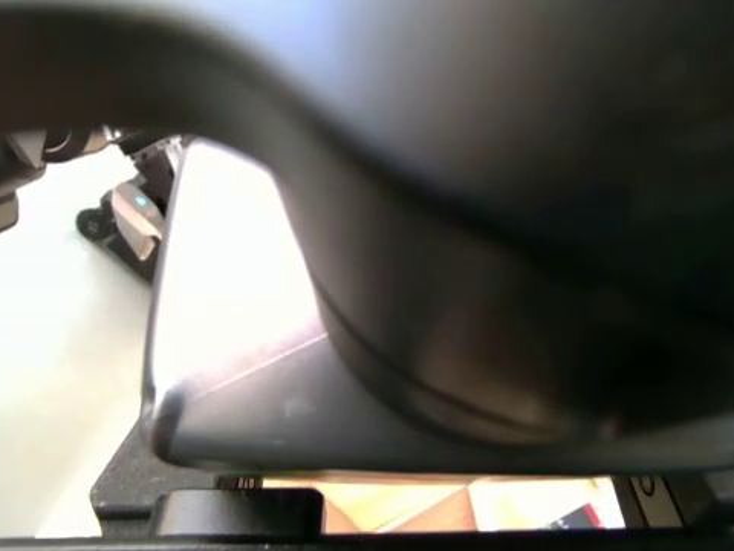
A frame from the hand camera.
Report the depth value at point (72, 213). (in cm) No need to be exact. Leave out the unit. 120
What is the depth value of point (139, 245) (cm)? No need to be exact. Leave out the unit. 122
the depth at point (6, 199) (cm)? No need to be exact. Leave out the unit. 45
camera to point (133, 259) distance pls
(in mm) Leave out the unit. 1279
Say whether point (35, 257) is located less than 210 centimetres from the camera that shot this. yes
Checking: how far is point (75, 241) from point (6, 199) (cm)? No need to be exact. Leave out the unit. 83
